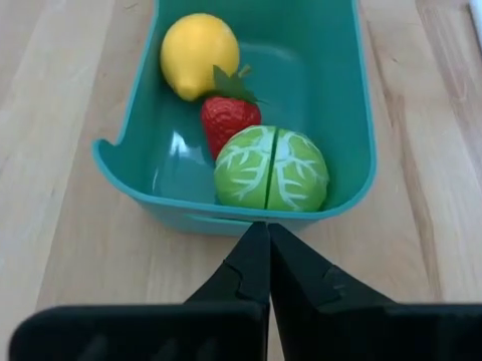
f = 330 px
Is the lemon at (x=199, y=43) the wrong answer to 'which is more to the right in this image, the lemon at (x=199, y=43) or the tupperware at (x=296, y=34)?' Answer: yes
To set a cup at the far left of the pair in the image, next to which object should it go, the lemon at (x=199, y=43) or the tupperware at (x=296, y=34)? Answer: the lemon
